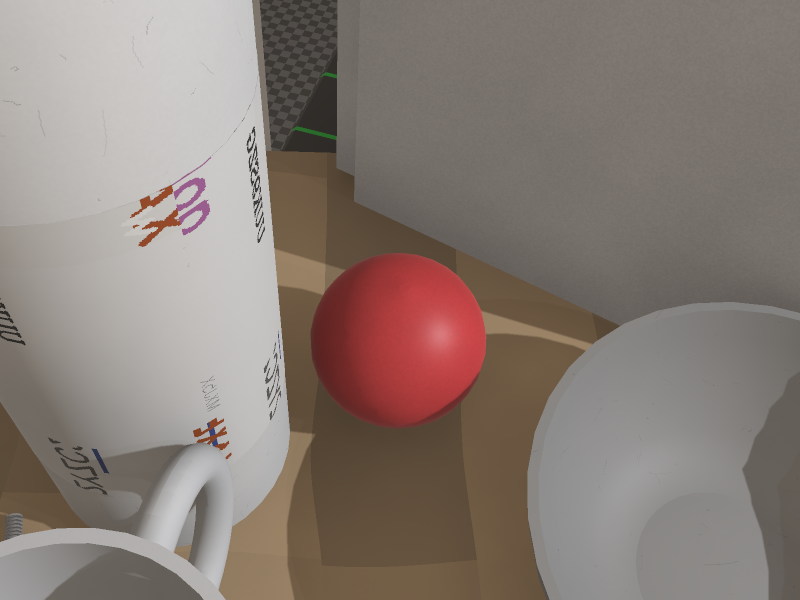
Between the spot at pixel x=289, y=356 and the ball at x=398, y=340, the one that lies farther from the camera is the spot at pixel x=289, y=356.
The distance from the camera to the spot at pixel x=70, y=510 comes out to twenty-six centimetres.
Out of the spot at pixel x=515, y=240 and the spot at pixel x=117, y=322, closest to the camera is the spot at pixel x=117, y=322.
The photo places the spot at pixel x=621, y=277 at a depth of thirty centimetres.
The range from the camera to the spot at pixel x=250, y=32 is fifteen centimetres.
